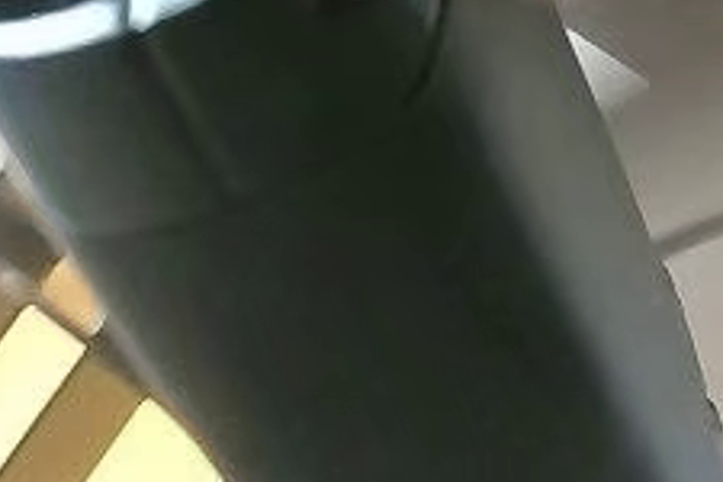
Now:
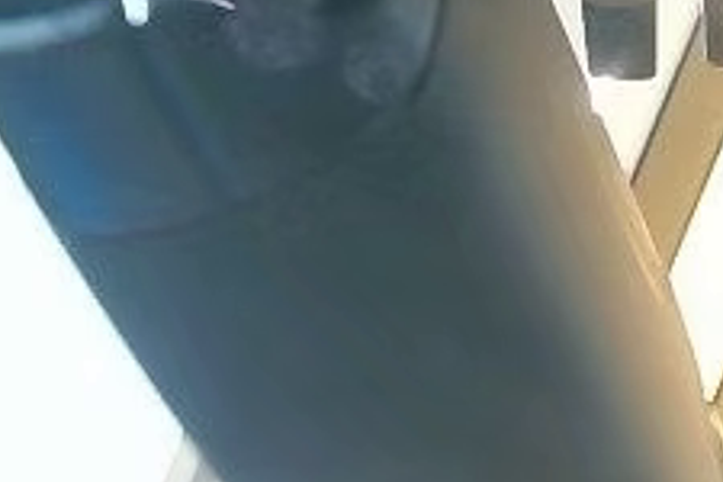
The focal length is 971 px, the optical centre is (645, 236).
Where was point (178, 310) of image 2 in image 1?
on the gripper
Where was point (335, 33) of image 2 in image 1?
on the gripper
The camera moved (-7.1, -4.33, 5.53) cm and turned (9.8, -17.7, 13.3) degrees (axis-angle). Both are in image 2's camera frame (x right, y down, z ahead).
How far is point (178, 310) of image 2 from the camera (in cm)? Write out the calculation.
Same point in image 1: it moves with the camera, so can't triangulate
Estimated depth ≈ 5.7 cm
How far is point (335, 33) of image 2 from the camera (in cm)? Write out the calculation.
Same point in image 1: it moves with the camera, so can't triangulate
Estimated depth ≈ 5.1 cm
